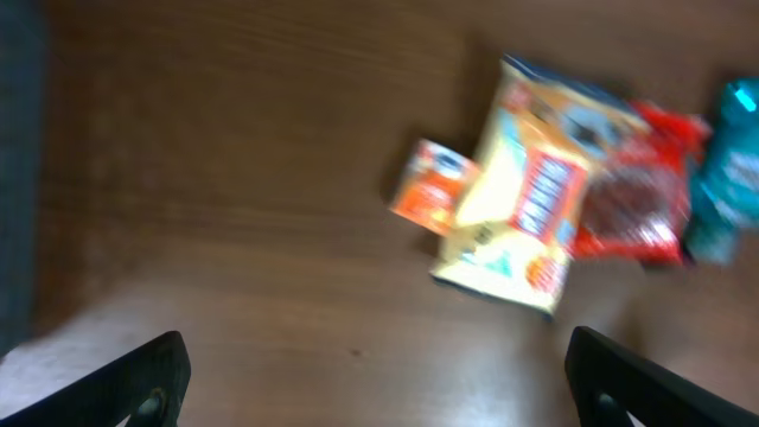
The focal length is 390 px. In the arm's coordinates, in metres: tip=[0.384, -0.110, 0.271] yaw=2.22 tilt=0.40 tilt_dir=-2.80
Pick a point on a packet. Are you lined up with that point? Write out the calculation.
Packet: pixel (560, 123)
Spot straight below the gripper: (343, 225)
Offset right in the picture: about 0.187 m
Offset up in the picture: about 0.094 m
Picture right, in the arm's axes = (cos(yaw), sin(yaw)) = (cos(2.22), sin(2.22)) = (-0.605, 0.797)
Picture up, in the arm's axes = (-sin(yaw), cos(yaw)) = (-0.797, -0.605)
Move = offset right * picture right + offset up * picture up = 0.187 * (-0.605, 0.797) + 0.094 * (-0.797, -0.605) = (-0.188, 0.092) m
New position = tip + move = (0.384, -0.110) + (-0.188, 0.092) = (0.196, -0.018) m
Distance to move = sqrt((-0.188)^2 + 0.092^2) = 0.209 m
Lined up (within 0.02 m)? 0.209 >= 0.02, so no
